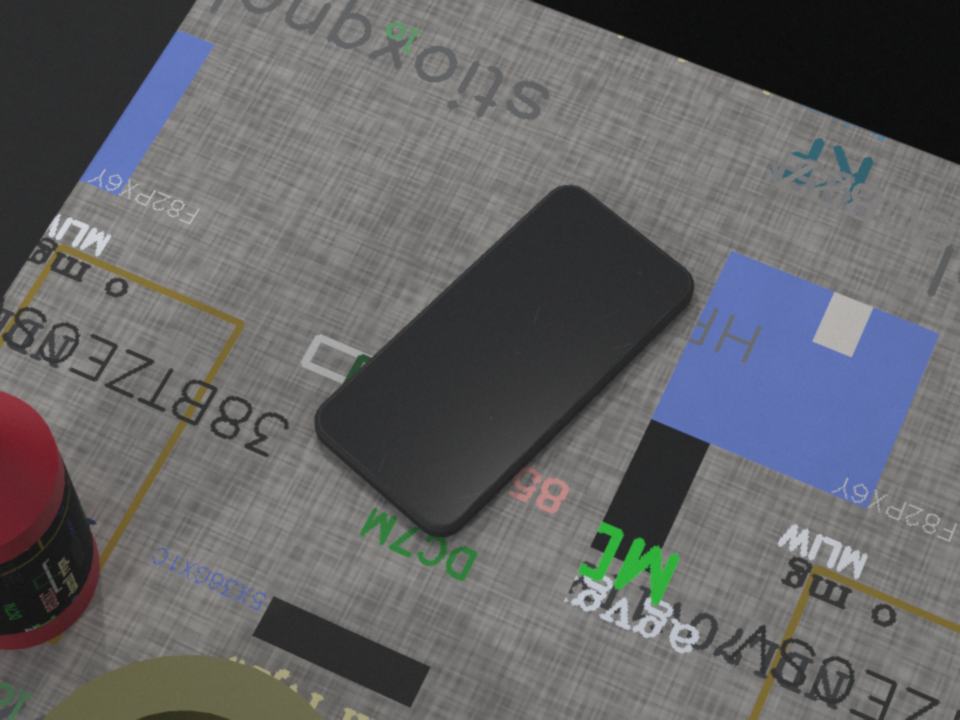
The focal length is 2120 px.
- est. distance the spot at pixel [632, 309] to the phone at [503, 359]: 5 cm
- measured depth of the phone at [503, 359]: 76 cm
- lens-to-spot at pixel [956, 145] distance: 123 cm
- range the spot at pixel [474, 496] to the spot at pixel [60, 694]: 16 cm
